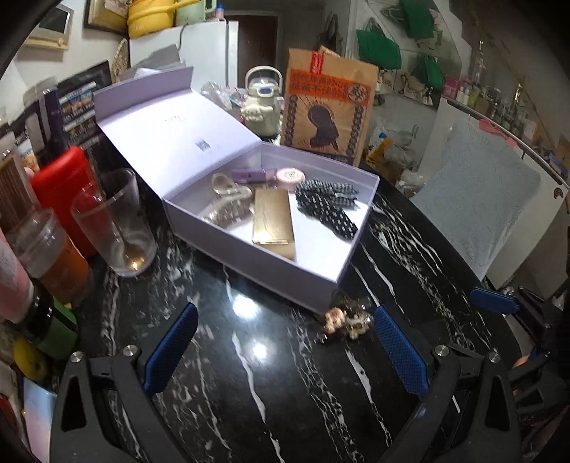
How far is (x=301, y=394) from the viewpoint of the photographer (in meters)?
0.155

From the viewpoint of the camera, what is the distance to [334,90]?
0.950 ft

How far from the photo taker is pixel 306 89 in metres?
0.297

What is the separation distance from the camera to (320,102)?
0.310 meters

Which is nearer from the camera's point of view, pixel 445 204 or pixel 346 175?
pixel 346 175

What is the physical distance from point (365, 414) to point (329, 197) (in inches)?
11.31

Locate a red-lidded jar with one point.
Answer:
[62,192]

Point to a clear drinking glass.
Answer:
[114, 224]

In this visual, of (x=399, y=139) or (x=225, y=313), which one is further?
(x=399, y=139)

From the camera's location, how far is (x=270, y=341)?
190mm

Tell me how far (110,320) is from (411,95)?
265.4cm

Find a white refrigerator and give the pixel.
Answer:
(206,46)

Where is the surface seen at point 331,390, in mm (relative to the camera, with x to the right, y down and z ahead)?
(42, 132, 157)

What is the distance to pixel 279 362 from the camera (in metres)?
0.176

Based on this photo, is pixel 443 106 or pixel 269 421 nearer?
pixel 269 421

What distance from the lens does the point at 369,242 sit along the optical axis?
289mm

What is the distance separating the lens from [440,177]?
673mm

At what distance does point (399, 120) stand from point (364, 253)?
90.54 inches

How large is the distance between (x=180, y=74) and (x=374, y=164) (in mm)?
1914

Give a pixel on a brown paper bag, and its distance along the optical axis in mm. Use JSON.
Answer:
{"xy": [328, 106], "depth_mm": 314}

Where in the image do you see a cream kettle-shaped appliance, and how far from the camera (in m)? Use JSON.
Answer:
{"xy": [262, 103], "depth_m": 0.462}

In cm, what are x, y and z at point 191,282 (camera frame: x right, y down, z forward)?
(-10.4, 4.7, 22.8)
